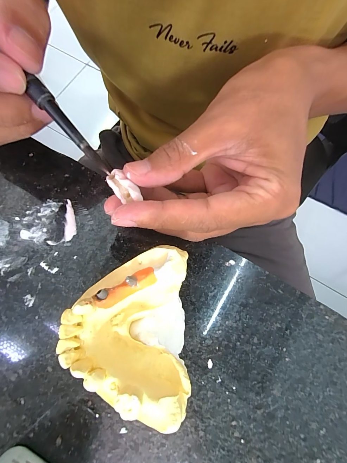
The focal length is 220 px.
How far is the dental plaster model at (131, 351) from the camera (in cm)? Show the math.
Endpoints: (161, 246), (162, 433)
Real size ≈ 9.1 cm
Size in pixels = √((162 - 161)² + (433 - 246)²) = 187 px
Distance = focal length × real size / size in pixels = 220 × 9.1 / 187 = 10.7 cm
